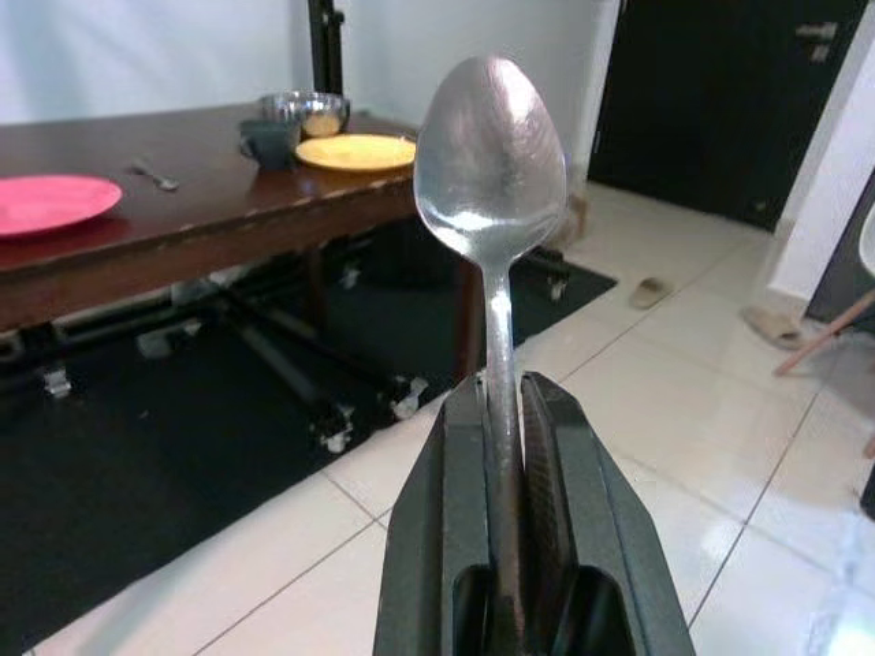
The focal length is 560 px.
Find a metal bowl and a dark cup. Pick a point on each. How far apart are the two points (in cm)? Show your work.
Metal bowl: pixel (320, 112), depth ≈ 94.4 cm
Dark cup: pixel (268, 142), depth ≈ 81.3 cm
Gap across the image ≈ 10.5 cm
Depth gap = 94.4 − 81.3 = 13.1 cm
Total distance = √(gap across the image² + depth gap²) = √(10.5² + 13.1²) = 16.8 cm
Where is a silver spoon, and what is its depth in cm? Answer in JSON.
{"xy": [138, 167], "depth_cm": 78.9}
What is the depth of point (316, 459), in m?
1.170
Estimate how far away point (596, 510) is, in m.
0.070
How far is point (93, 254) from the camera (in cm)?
54.2
